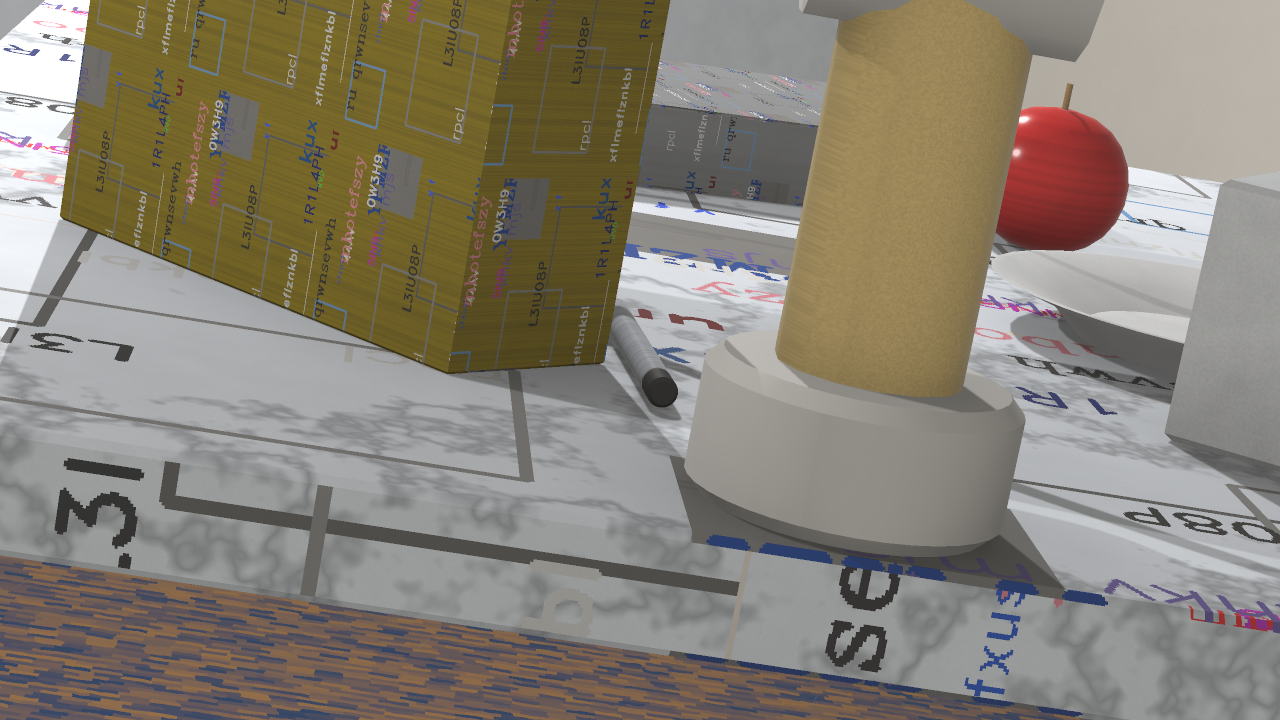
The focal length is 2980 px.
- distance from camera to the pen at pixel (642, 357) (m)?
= 0.81
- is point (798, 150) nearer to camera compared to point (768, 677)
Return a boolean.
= True
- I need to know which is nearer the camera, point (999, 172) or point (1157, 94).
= point (999, 172)
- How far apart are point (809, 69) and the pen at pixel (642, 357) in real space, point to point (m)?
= 3.96
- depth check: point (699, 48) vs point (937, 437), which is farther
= point (699, 48)
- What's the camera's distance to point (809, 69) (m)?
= 4.73
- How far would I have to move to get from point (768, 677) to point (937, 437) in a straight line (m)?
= 2.41
